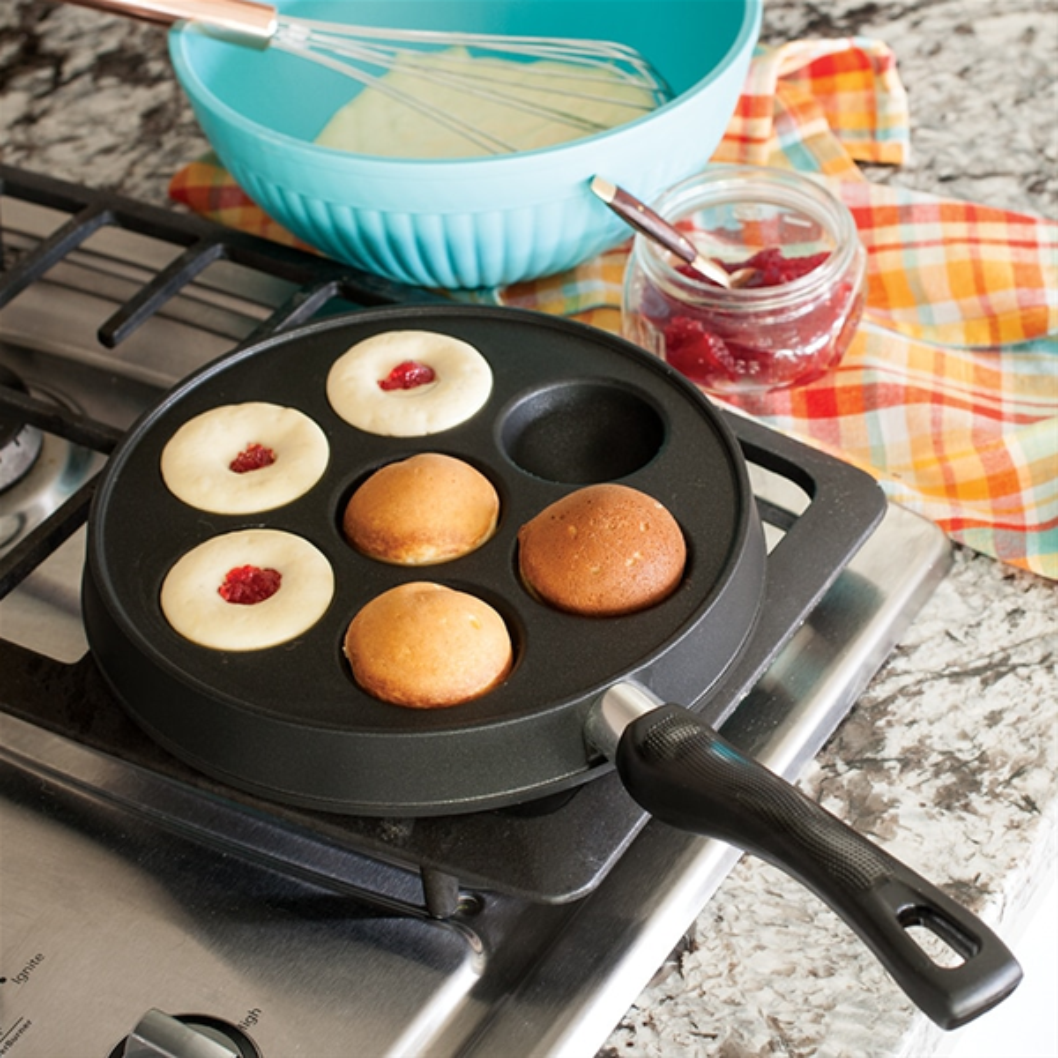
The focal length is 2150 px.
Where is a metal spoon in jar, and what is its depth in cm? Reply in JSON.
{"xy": [667, 235], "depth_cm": 87.4}
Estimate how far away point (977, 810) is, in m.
0.753
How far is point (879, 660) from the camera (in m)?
0.800
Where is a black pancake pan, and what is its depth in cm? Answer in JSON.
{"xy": [556, 667], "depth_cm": 70.5}
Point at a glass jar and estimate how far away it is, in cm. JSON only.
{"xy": [774, 293], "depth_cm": 87.2}
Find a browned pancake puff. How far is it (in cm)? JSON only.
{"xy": [602, 552], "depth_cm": 72.2}
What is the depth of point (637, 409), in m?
0.807
